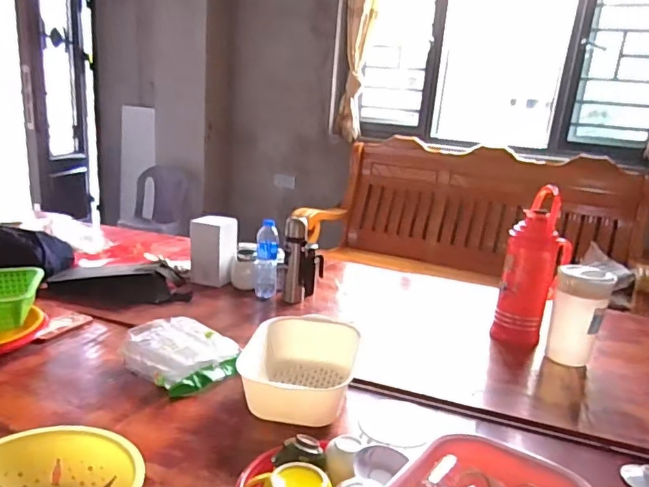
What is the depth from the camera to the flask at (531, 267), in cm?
139.5
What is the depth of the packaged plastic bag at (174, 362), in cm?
114.3
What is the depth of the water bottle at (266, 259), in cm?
158.6
